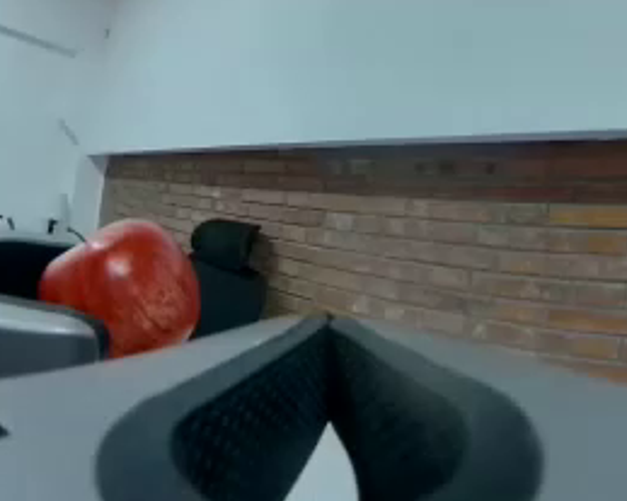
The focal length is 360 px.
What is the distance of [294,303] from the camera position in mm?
1219

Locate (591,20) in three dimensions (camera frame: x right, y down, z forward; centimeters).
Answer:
(56.4, -43.0, 51.0)

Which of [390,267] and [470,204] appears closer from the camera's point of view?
[470,204]

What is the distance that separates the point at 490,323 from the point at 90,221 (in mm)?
2377

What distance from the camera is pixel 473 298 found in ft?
2.84

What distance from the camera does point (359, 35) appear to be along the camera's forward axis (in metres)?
0.86

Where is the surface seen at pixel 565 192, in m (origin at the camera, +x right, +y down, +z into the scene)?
(0.563, -0.103, 0.709)

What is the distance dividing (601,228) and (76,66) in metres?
2.79

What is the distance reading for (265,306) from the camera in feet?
4.25

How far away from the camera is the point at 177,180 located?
5.424 ft

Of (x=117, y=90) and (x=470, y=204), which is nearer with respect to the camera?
(x=470, y=204)

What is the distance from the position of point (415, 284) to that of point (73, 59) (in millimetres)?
2452

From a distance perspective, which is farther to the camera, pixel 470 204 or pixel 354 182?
pixel 354 182

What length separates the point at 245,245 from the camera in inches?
45.66

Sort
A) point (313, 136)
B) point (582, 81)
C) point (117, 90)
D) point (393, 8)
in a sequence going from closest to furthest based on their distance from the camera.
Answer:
point (582, 81), point (393, 8), point (313, 136), point (117, 90)

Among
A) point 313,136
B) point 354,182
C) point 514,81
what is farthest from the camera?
point 354,182

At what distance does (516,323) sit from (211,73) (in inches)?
51.27

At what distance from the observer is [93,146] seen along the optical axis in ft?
6.71

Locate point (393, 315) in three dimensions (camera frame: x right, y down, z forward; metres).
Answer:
(0.212, 0.181, 1.006)

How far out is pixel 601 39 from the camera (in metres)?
0.51

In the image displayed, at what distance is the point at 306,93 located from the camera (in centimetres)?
98.6

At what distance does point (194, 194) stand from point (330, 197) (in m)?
0.73

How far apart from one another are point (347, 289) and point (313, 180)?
14.00 inches
